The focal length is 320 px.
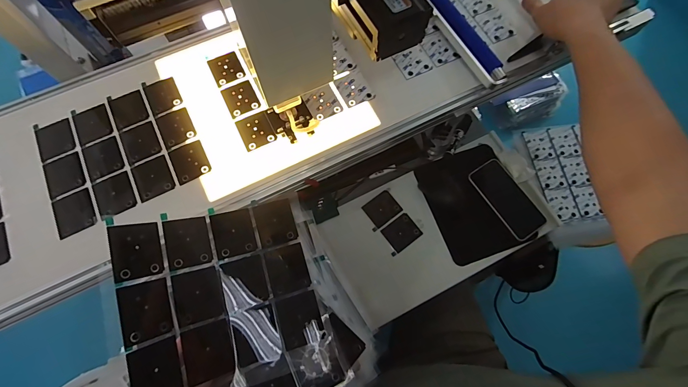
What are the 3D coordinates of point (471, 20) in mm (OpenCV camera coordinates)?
(241, -327, 611)

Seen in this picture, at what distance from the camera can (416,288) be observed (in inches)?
23.08

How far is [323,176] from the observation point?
1.711ft

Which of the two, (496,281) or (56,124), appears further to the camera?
(496,281)

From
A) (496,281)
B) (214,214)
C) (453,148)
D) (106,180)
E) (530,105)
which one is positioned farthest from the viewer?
(530,105)

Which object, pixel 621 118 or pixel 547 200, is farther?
pixel 547 200

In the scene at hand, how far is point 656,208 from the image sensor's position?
1.104ft

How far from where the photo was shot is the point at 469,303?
68.1 cm

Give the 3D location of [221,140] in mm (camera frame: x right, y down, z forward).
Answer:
(-199, -86, 526)

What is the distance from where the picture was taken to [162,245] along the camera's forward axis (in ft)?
1.35

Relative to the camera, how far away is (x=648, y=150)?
0.35m

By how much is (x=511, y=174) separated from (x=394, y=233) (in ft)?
0.90

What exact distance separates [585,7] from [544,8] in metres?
0.07

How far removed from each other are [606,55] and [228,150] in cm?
54.0

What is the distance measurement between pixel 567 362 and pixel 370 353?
0.81 metres

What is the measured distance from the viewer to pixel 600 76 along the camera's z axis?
1.303ft

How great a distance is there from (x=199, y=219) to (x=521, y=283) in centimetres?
94.9

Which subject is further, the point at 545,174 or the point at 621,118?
the point at 545,174

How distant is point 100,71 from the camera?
1.913 ft

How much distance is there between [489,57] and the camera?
55.7 cm

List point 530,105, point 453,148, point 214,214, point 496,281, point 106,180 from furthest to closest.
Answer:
1. point 530,105
2. point 496,281
3. point 453,148
4. point 106,180
5. point 214,214

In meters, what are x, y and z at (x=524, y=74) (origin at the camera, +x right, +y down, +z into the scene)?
(0.341, -0.225, 0.612)

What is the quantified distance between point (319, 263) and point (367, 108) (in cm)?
27.0
